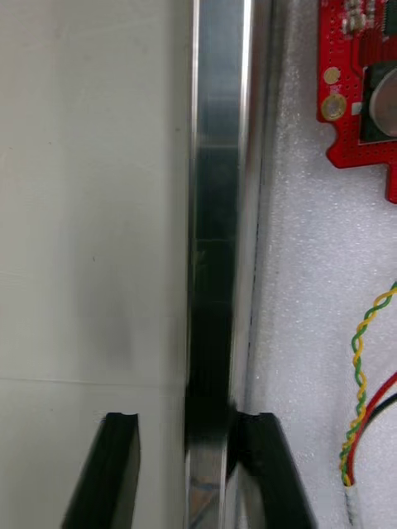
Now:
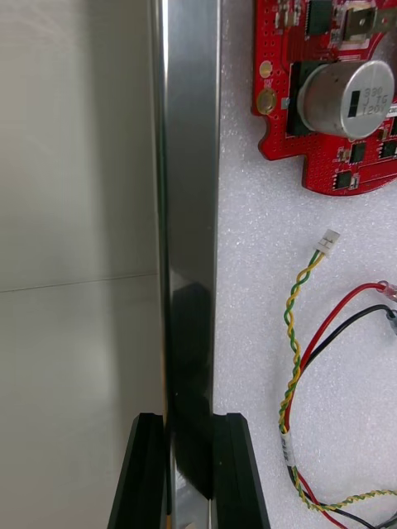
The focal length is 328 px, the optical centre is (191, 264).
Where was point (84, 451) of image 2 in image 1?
out of view
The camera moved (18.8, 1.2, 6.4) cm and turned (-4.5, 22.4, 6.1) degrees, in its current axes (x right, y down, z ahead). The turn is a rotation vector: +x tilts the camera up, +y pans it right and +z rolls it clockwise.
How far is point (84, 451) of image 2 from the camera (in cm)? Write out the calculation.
Match in image 1: out of view, so can't triangulate
Depth ≈ 13.1 cm
